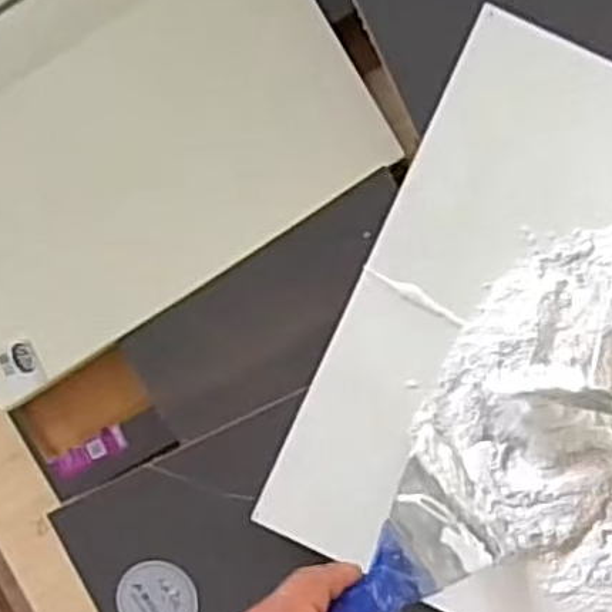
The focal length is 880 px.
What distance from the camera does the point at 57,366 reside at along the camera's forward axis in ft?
2.159

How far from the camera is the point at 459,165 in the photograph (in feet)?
1.887

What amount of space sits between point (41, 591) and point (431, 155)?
45.5cm

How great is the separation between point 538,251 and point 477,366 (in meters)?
0.082

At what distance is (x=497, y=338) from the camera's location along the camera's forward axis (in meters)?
0.553

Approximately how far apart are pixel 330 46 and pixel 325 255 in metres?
0.142

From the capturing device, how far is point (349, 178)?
65.0cm

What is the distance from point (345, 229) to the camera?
2.144ft

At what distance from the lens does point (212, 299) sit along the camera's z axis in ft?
2.128

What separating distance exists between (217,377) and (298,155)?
0.167m

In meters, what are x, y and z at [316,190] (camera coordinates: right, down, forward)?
(0.009, -0.080, 0.653)

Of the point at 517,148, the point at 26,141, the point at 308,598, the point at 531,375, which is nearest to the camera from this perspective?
the point at 308,598

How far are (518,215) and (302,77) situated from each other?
0.186m

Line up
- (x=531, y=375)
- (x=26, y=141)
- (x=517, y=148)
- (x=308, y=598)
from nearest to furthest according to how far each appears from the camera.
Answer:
(x=308, y=598)
(x=531, y=375)
(x=517, y=148)
(x=26, y=141)

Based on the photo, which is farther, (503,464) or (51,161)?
(51,161)

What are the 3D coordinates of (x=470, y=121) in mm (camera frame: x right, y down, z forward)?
(104, -112, 573)

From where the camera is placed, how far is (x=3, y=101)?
0.639 meters

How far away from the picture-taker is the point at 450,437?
568mm

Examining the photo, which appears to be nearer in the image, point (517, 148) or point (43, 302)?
point (517, 148)

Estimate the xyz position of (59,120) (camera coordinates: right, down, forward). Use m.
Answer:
(-0.163, -0.120, 0.638)

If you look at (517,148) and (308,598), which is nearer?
(308,598)

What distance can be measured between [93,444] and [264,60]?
30.4 cm

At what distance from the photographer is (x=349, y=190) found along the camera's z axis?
65.1 centimetres
